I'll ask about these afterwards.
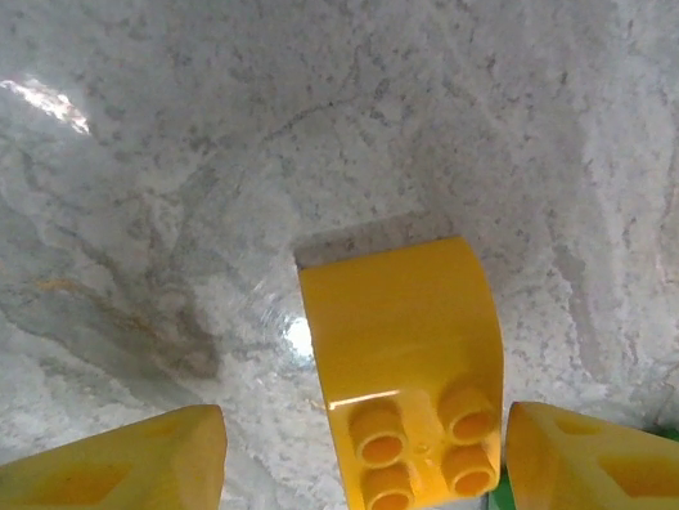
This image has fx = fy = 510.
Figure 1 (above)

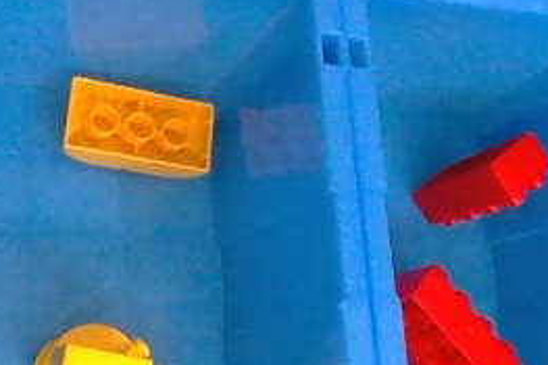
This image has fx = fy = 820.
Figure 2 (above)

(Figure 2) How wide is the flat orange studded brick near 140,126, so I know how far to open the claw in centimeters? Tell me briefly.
3.6 cm or so.
